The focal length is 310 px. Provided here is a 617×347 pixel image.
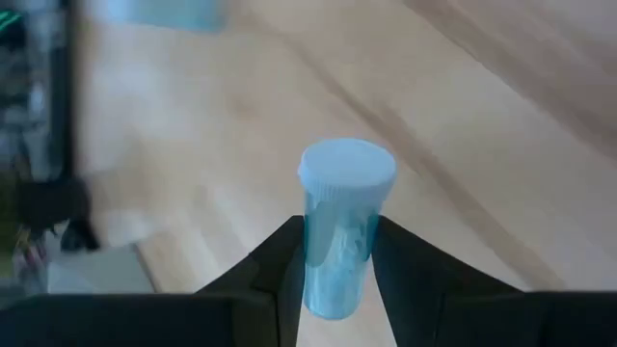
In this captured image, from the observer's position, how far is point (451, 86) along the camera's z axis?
4.62 inches

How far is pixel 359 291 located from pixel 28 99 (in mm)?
570

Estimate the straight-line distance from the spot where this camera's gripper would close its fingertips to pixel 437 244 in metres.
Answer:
0.05

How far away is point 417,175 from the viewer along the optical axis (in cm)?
13.4

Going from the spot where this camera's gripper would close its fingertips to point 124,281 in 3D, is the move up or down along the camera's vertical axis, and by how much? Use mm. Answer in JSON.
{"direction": "down", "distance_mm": 106}

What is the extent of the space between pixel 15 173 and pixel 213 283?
0.58m

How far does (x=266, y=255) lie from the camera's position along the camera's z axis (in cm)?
7.5

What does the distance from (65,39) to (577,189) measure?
50.8 centimetres

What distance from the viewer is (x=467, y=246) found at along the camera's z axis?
0.13 metres

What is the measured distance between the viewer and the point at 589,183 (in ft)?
0.32

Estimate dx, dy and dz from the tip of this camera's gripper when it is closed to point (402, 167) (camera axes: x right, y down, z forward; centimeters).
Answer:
(3.0, -2.3, 2.8)

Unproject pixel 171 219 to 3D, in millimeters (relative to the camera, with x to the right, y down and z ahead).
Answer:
(-140, 43, 311)

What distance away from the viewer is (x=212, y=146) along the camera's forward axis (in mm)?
234

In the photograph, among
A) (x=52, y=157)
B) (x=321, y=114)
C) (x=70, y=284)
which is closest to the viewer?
(x=321, y=114)

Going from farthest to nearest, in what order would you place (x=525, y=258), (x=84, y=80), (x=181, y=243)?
(x=84, y=80) > (x=181, y=243) > (x=525, y=258)

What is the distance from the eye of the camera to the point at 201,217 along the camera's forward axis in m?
0.27

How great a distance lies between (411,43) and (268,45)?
0.09 meters

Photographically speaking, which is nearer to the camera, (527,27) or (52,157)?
(527,27)

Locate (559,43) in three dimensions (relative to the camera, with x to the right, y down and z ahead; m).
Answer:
(0.076, -0.041, 0.095)

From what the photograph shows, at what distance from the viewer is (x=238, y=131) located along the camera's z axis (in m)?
0.21

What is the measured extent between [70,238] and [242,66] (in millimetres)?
504

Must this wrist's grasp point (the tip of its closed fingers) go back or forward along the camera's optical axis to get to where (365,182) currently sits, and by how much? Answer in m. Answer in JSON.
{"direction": "back", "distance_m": 0.030}

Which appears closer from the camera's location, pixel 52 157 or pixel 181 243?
pixel 181 243

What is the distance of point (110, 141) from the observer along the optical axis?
1.253 feet

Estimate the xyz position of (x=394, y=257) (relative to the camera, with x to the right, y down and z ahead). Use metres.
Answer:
(0.022, 0.021, 0.082)

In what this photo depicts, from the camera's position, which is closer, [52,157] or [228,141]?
[228,141]

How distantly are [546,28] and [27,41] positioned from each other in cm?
57.1
